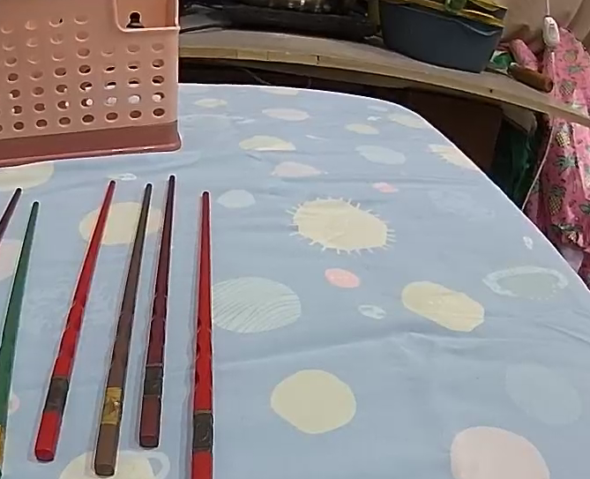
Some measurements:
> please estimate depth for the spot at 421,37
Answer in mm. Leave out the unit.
899
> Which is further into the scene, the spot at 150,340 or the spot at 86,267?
spot at 86,267
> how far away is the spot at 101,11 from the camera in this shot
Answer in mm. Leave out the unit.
378
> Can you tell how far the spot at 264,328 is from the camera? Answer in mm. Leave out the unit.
257
